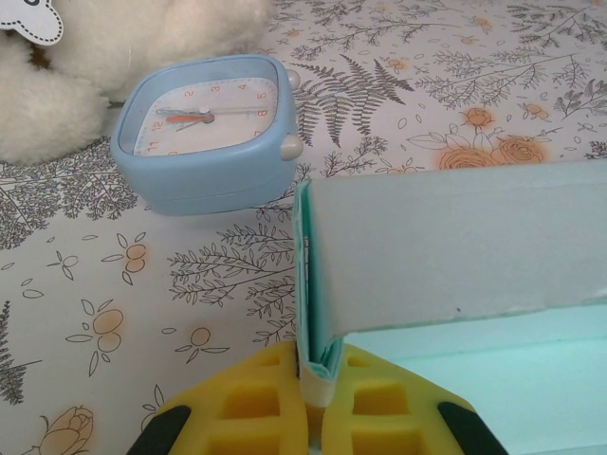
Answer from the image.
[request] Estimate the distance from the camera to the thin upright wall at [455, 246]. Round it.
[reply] 7 cm
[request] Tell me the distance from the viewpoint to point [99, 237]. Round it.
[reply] 19 cm
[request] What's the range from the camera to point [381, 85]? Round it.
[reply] 28 cm
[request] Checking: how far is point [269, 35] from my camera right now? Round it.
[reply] 32 cm
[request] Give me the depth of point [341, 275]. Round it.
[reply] 6 cm
